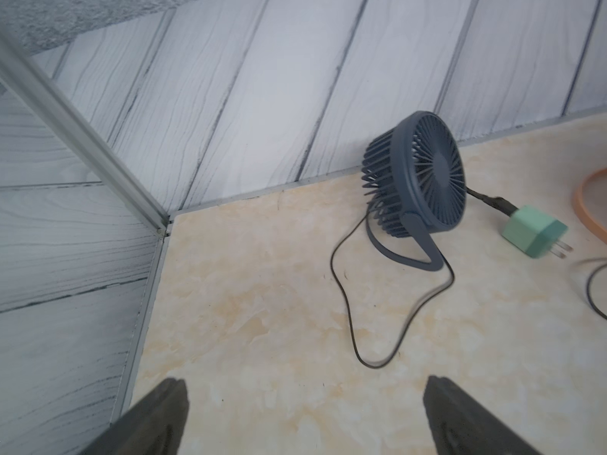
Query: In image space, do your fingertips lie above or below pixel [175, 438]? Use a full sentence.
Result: The fingertips appear above pixel [175, 438] in the picture.
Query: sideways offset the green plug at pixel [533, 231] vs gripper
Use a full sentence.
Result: Seen from the wrist camera, the green plug at pixel [533, 231] is offset from the fingertips by 25.4 centimeters right.
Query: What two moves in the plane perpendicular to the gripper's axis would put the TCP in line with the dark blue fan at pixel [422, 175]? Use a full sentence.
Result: The in-plane displacement from the gripper axis to the dark blue fan at pixel [422, 175] amounts to 13.0 centimeters right and 2.2 centimeters up.
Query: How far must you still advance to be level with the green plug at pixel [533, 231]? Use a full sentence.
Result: Only counting the approach direction, the green plug at pixel [533, 231] is forward of the fingertip plane by 18.6 centimeters.
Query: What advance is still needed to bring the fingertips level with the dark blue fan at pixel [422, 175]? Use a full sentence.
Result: The approach-axis offset between the TCP and the dark blue fan at pixel [422, 175] is 20.2 centimeters.
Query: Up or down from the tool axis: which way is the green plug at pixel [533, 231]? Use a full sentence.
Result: In the end effector's frame, the vertical direction toward the green plug at pixel [533, 231] is down.
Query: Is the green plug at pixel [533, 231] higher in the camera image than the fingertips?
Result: Yes.
